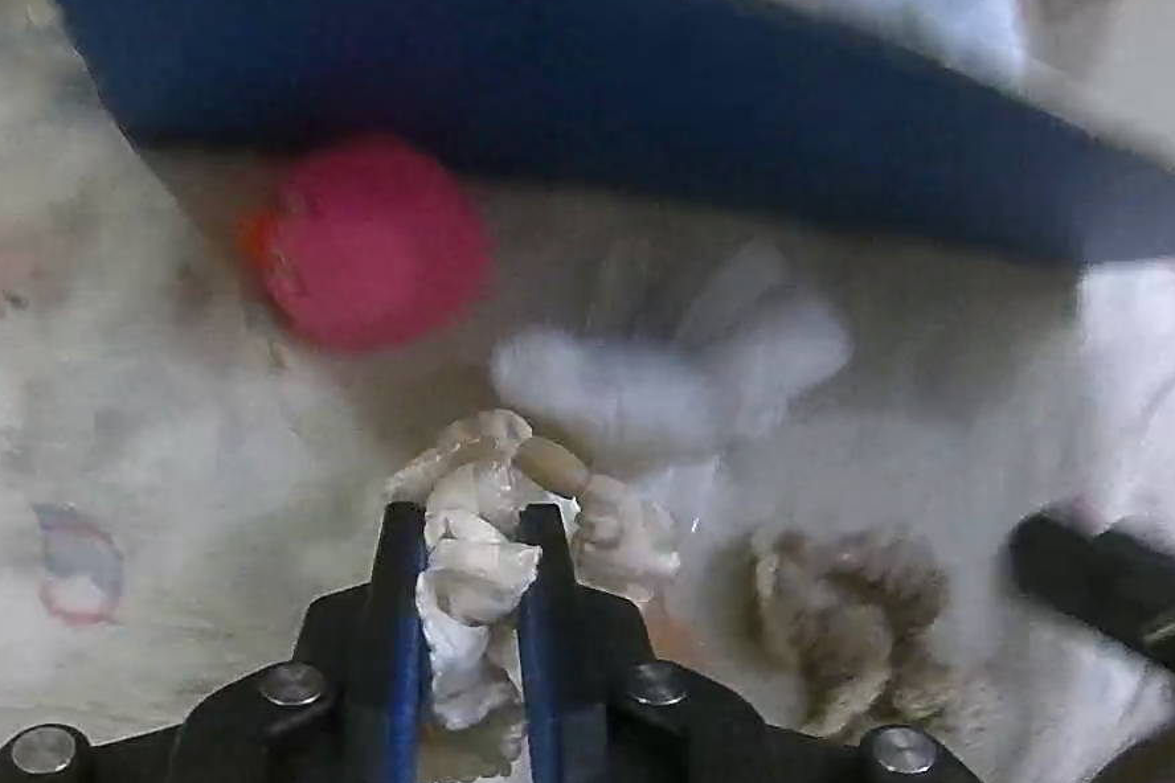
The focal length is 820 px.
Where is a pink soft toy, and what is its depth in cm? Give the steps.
Pixel: (372, 250)
Opposite edges: (305, 158), (429, 331)
Size in pixels = √((429 − 305)² + (331 − 158)²) = 213 px
Physical size ≈ 4.3 cm
Depth = focal length × physical size ÷ size in pixels = 820 × 4.3 ÷ 213 = 16.6 cm
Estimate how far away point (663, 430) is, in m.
0.167
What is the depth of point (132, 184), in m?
0.172
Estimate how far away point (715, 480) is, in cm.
19.1
